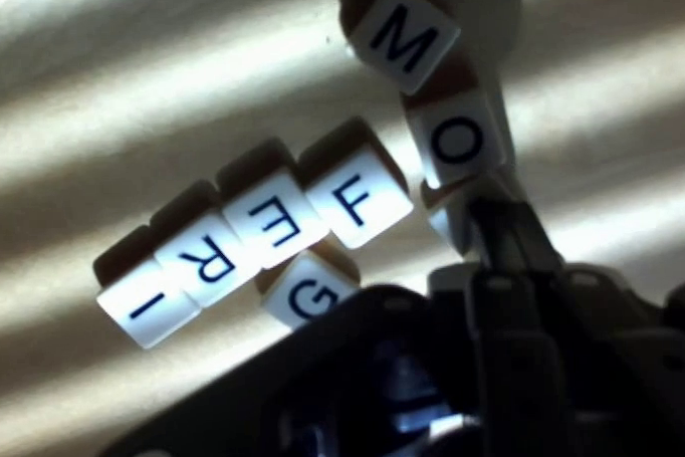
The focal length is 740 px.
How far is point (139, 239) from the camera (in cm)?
17.3
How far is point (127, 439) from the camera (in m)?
0.091
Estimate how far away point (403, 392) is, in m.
0.123
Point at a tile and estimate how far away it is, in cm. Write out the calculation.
Location: (404, 36)
Edge pixels: (367, 10), (438, 63)
Size in pixels = sqrt((438 - 367)**2 + (63 - 10)**2) = 89 px
Actual size ~ 1.9 cm
Distance from the camera = focal length * actual size / size in pixels = 740 * 1.9 / 89 = 15.8 cm
